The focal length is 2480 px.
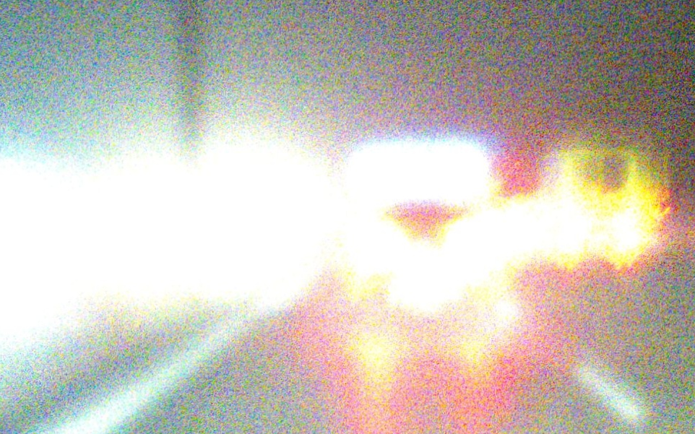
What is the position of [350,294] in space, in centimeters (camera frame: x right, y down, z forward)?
(4, 94, 3020)

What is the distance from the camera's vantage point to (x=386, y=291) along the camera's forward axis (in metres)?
30.3

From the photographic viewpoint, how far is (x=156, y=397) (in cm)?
1971

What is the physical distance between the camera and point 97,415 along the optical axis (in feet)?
57.7

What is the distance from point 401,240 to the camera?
99.3ft

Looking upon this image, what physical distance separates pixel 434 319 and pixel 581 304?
6.03 ft

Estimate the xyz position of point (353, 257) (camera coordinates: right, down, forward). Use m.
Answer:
(0.08, 0.50, 30.30)

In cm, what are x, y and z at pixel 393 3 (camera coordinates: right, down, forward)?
(100, -465, 5425)

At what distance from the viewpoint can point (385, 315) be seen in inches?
1195

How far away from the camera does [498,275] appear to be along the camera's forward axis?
30204mm

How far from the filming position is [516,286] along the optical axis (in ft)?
99.3

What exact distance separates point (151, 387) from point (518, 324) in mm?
10521

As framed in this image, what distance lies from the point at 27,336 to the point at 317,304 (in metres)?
9.88

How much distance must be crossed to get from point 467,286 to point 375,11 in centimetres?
2502

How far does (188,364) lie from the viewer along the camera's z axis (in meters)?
24.0

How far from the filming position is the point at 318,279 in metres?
30.3
